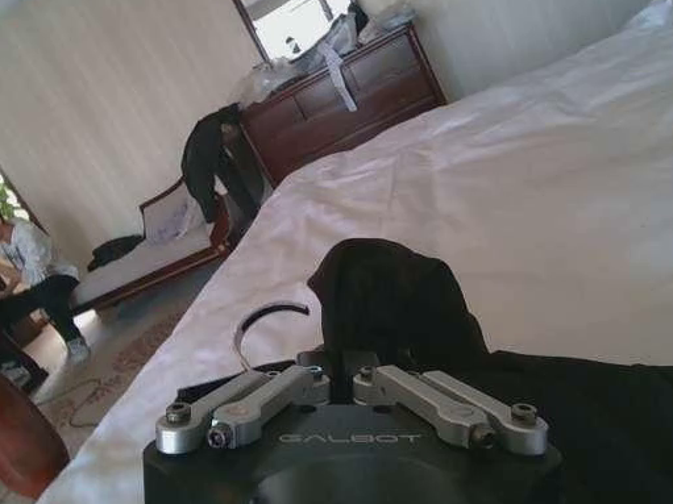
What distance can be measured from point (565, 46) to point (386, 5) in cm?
111.0

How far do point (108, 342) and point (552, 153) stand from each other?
3.261 m

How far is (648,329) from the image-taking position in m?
0.392

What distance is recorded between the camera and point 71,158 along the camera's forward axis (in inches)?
153.36

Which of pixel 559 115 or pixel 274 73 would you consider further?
pixel 274 73

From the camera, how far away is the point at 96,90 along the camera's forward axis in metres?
3.645

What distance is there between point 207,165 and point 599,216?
8.488 ft

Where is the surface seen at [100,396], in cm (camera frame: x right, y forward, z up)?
(-120.5, 257.6, -74.2)

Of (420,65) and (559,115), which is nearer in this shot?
(559,115)

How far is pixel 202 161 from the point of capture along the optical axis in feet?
9.482

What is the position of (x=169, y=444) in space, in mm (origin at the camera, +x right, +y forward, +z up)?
(-41, 126, -48)

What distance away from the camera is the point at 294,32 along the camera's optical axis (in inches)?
128.58

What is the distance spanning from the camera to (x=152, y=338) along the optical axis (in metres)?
3.022

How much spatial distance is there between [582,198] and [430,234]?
193 millimetres

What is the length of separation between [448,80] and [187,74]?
176.9 centimetres

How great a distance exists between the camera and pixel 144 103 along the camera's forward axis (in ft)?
11.941

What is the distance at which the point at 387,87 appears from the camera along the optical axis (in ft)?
9.563

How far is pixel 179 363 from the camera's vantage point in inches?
27.82

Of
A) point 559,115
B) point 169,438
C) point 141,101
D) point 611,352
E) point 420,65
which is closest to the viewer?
point 169,438

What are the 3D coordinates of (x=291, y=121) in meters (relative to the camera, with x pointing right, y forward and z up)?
(-0.270, 3.078, 0.785)

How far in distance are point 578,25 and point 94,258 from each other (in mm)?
3893

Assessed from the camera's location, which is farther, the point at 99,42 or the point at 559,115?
the point at 99,42

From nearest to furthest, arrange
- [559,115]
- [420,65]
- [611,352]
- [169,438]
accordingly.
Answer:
[169,438] → [611,352] → [559,115] → [420,65]
